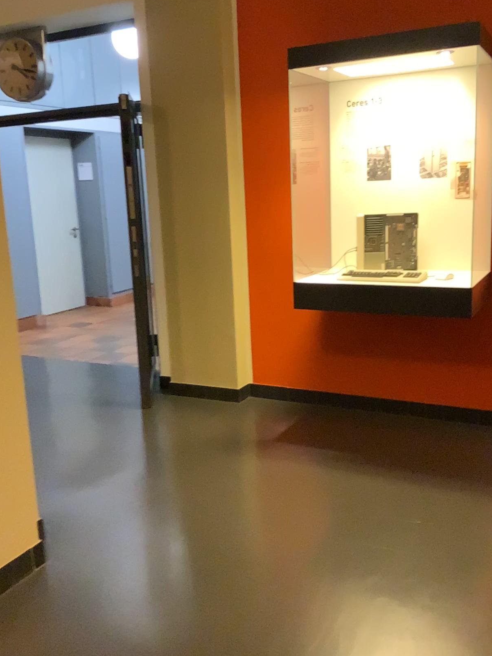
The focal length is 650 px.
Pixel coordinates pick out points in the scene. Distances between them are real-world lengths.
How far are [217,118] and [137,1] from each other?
3.42 ft

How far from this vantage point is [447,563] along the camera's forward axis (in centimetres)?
243

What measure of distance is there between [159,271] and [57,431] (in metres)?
1.25

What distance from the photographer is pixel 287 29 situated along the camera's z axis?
3.81 meters

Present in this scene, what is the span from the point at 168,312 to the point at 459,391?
6.49ft

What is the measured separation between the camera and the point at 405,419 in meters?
3.87

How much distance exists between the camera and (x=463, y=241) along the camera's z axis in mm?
3603

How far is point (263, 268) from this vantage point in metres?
4.25

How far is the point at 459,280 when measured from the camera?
3220 millimetres

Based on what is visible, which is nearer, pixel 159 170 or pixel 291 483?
pixel 291 483

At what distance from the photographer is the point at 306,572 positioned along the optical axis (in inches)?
95.6

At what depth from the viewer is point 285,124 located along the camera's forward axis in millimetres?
3946

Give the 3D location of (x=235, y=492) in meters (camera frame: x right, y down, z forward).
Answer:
(-0.05, 0.77, 3.08)

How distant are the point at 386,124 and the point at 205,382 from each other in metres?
2.03

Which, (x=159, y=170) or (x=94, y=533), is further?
(x=159, y=170)

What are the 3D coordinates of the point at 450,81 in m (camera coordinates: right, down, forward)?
(1.09, -1.31, 3.41)

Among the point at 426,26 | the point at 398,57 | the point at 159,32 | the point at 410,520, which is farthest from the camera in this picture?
the point at 159,32

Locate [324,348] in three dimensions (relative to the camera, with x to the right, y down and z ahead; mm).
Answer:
(503, 130, 4168)

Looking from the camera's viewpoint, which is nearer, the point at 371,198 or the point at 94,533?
the point at 94,533

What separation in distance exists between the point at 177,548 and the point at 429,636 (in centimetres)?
102

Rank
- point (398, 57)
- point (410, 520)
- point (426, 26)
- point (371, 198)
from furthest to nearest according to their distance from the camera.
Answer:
point (371, 198) → point (426, 26) → point (398, 57) → point (410, 520)

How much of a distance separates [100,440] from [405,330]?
1889 mm

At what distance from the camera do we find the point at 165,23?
4.06 m
